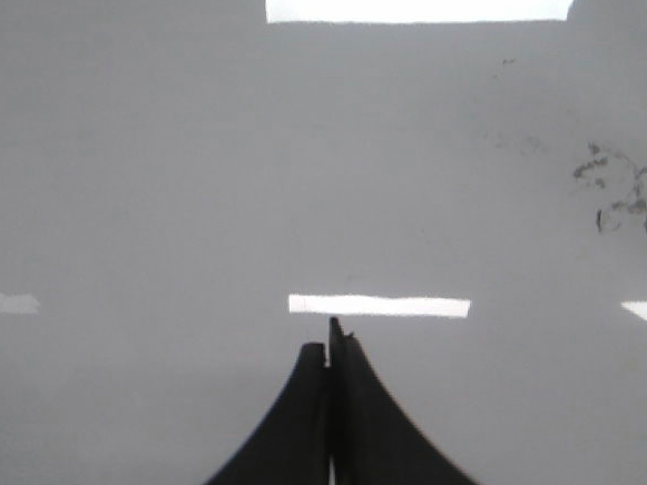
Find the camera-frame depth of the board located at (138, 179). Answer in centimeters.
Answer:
36.0 cm
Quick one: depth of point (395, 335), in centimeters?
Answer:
34.1 cm
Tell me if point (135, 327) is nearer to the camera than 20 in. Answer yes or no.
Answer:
Yes
